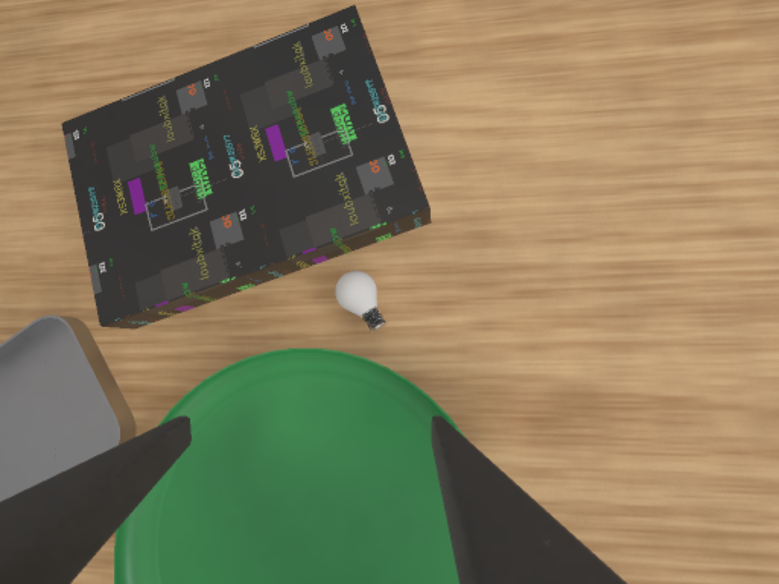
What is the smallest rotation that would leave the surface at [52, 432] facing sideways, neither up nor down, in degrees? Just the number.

90

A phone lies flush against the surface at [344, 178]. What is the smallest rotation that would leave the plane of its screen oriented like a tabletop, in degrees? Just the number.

0

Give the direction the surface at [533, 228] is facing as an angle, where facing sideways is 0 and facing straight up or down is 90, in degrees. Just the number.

90

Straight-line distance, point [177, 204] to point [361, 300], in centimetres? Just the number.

14

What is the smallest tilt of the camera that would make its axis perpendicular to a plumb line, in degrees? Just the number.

79

